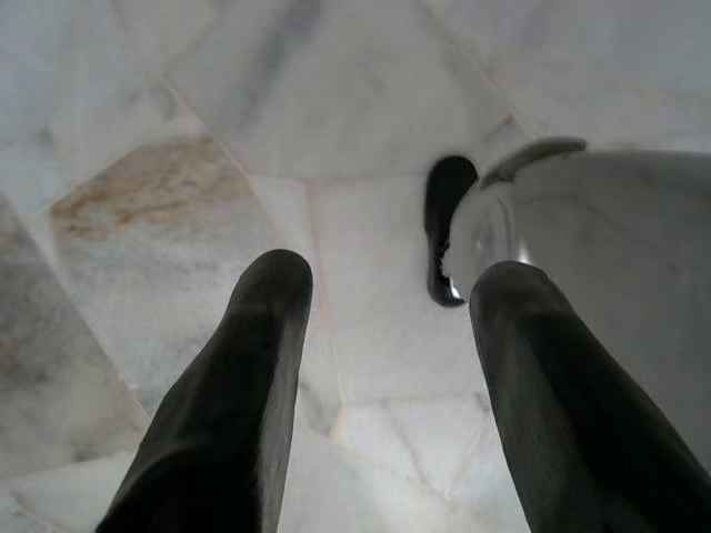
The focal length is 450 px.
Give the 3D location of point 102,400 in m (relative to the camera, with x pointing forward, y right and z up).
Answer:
(0.662, -0.374, -0.202)

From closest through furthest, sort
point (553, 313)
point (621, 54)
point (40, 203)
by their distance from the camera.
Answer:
point (553, 313) < point (621, 54) < point (40, 203)

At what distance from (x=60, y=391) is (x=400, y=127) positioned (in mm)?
624

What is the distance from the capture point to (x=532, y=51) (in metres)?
0.57

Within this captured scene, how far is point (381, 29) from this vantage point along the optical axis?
0.57m

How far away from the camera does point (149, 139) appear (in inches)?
24.07

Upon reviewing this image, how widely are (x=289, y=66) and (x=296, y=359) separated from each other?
1.895ft

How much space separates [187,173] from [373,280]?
29.2 cm

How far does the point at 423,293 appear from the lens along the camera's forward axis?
2.005 feet

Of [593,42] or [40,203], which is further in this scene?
[40,203]

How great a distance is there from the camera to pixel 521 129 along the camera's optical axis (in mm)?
579

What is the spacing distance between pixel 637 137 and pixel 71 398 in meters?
0.87

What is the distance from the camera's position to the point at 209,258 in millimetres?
625

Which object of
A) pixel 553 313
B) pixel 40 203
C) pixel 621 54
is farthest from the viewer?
pixel 40 203

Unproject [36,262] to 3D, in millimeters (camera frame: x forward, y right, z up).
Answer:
(645, -460, 2)

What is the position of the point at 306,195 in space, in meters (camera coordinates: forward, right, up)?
(0.605, -0.068, 0.091)

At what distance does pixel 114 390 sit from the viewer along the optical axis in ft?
2.16

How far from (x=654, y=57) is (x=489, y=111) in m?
0.21

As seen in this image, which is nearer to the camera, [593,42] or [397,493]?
[593,42]

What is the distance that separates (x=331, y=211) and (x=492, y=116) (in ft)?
0.80

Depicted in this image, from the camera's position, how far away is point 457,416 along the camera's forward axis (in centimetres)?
64.2

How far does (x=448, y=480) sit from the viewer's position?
65.7 centimetres
